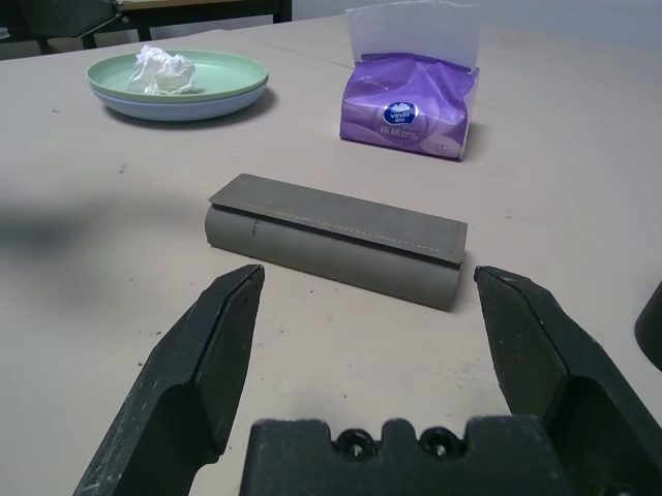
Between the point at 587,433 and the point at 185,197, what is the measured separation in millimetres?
275

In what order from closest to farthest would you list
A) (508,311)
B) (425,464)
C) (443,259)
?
(425,464)
(508,311)
(443,259)

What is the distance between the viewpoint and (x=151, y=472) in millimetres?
67

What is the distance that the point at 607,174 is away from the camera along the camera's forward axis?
0.365m

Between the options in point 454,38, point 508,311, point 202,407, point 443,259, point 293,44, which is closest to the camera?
point 202,407

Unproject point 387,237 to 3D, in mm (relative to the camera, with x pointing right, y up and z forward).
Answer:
(31, 4, 219)

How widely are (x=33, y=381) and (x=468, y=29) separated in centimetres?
36.8

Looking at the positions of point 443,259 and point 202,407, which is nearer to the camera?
point 202,407

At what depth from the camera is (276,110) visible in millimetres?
445

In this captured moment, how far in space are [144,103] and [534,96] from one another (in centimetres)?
48.2

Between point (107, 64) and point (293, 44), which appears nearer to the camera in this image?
point (107, 64)

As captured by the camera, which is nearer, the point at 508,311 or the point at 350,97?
the point at 508,311

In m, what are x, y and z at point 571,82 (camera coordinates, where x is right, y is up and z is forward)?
(0.366, 0.246, 0.616)

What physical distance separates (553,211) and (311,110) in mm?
268

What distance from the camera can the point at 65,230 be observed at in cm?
25.3

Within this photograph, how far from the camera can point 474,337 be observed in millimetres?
205

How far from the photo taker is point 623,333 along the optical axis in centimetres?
21.3

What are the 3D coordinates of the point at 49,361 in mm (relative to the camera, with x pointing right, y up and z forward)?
(-125, -52, 178)

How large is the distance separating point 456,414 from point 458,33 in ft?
0.982

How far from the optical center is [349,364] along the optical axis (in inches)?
7.38

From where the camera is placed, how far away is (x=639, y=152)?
1.343 feet

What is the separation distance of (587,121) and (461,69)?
22.2 centimetres

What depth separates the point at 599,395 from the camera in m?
0.073
